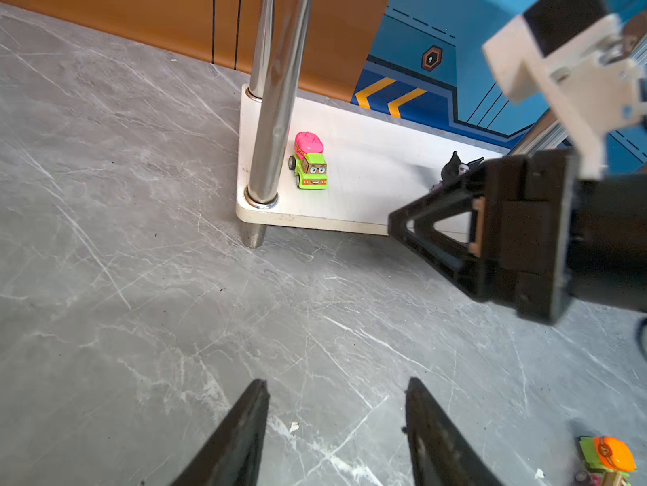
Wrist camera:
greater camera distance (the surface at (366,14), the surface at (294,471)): the surface at (366,14)
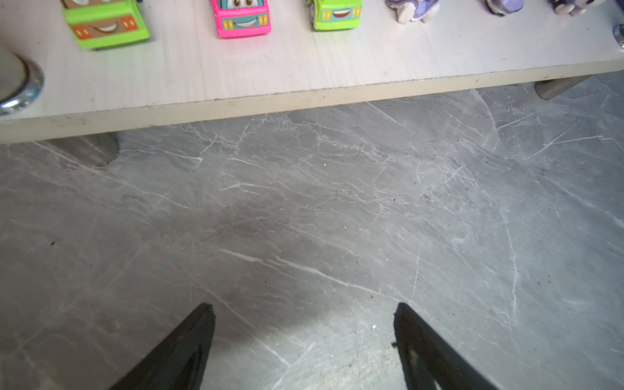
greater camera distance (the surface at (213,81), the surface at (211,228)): the surface at (211,228)
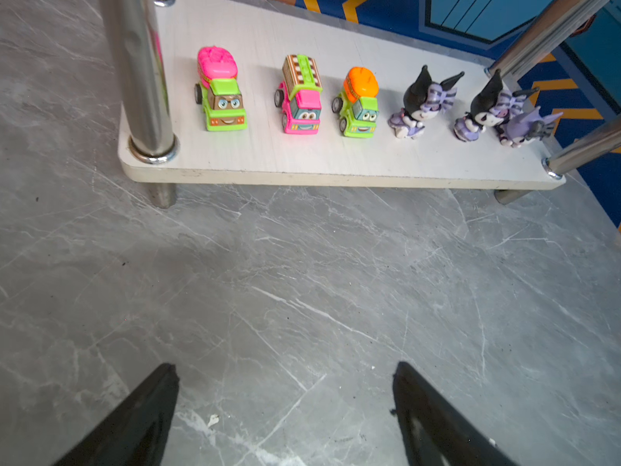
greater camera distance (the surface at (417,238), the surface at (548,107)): the surface at (548,107)
